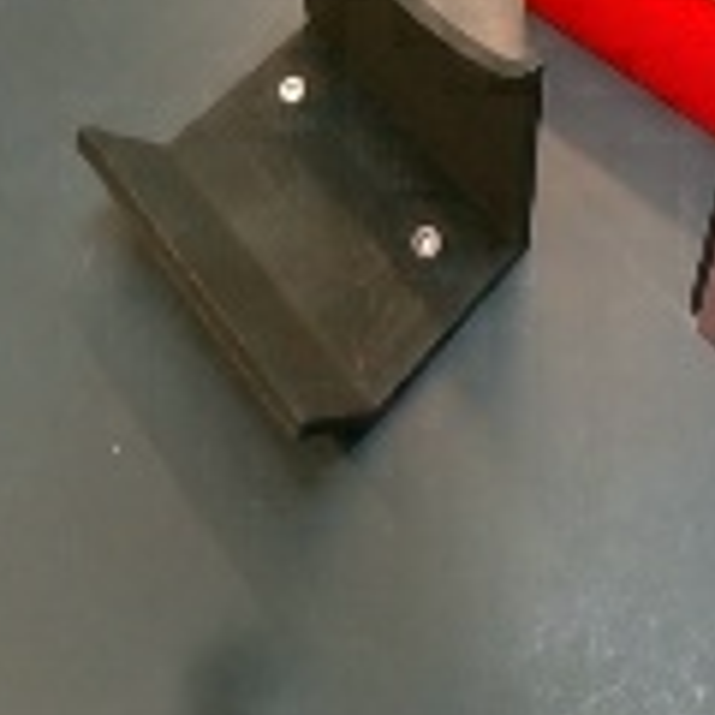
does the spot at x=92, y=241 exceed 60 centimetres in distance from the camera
no
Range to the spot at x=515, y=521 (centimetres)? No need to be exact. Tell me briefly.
30 centimetres, roughly.
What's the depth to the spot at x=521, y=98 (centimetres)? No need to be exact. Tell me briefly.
I'd estimate 28 centimetres.
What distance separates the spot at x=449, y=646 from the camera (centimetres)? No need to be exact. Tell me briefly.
Depth: 29 centimetres.
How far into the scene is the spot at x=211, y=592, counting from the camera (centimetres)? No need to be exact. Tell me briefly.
30 centimetres from the camera.
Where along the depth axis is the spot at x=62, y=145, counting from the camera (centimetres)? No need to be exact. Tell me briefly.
37 centimetres, roughly.
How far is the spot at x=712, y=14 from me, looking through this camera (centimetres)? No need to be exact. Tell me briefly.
It's 32 centimetres away.
